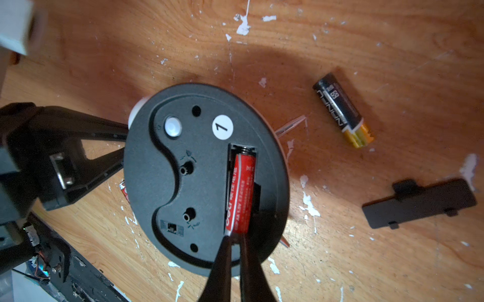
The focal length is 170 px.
Which way the black compartment cover near (419, 203) moves to reach the red battery, left or right in the image: left.
The vertical direction in the image that takes the gripper away from the red battery is down.
